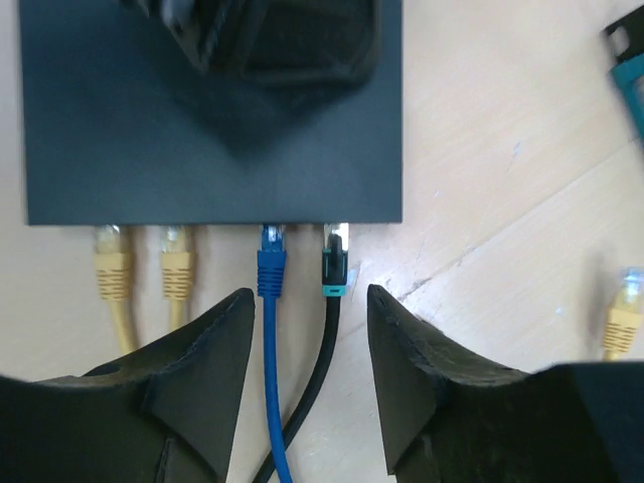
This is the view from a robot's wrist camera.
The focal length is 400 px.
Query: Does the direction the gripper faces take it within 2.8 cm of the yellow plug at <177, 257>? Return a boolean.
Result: False
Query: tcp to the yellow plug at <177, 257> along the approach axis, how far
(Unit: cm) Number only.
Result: 2.4
